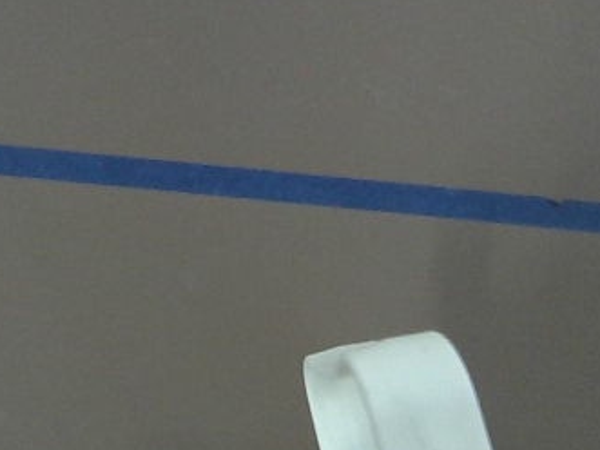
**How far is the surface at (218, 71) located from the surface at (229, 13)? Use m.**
approximately 0.019 metres

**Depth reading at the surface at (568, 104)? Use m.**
approximately 0.284 metres

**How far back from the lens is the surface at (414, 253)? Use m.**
approximately 0.275 metres

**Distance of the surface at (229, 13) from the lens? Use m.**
approximately 0.273 metres

